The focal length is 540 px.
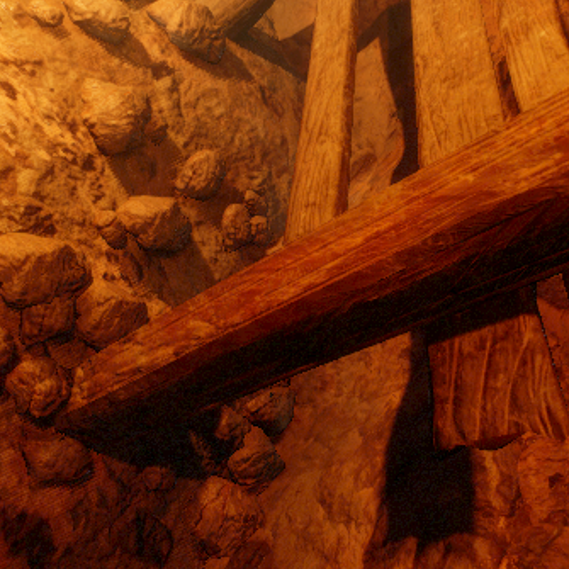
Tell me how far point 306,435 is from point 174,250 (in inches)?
40.7

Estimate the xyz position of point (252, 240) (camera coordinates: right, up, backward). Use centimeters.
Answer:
(-18, 25, -300)

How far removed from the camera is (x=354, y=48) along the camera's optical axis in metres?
2.23

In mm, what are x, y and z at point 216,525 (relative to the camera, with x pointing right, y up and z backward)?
(-256, -907, -2080)

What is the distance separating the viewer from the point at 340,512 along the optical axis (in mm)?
1851

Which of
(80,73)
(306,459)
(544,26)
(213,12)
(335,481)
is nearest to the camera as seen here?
(544,26)

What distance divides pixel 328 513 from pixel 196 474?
1.94 feet

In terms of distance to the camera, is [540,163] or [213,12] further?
[213,12]

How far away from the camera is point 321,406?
253cm

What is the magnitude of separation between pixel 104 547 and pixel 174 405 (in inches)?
27.4

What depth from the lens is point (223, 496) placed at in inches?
83.9

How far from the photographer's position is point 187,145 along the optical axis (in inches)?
115

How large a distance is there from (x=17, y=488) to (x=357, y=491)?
107cm

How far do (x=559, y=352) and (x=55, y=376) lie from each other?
1570mm

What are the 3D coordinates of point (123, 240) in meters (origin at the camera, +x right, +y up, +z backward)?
(-0.68, 0.19, -2.28)

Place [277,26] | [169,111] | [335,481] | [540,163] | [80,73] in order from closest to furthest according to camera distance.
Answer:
[540,163] < [335,481] < [80,73] < [169,111] < [277,26]

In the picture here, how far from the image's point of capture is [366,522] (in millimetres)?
1742

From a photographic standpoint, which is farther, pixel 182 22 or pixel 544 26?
pixel 182 22

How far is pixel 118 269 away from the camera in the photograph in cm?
227

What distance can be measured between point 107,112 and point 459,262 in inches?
77.2

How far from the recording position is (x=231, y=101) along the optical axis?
3.11 metres

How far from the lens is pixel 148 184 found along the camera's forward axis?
262 centimetres

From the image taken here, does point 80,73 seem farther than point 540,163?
Yes
